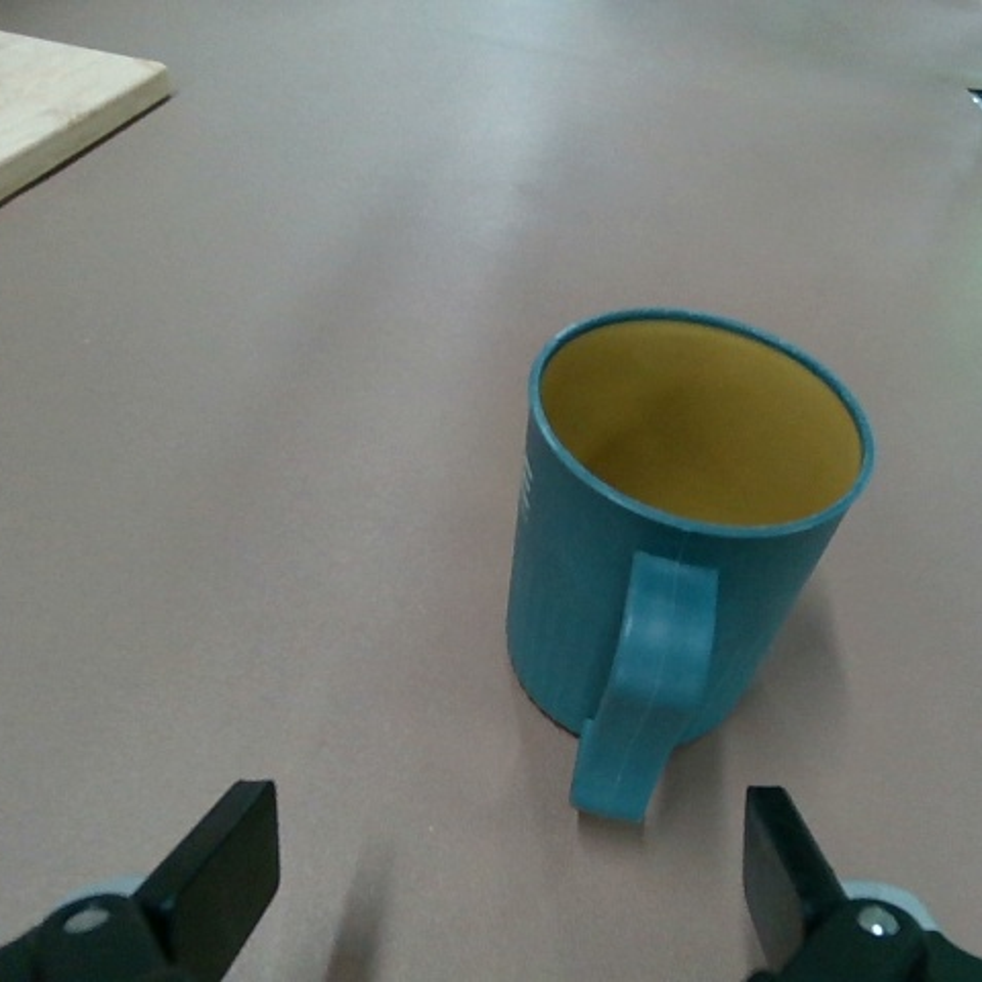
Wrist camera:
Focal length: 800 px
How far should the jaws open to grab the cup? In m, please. 0.07 m
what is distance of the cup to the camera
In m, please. 0.23 m
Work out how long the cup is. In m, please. 0.12 m
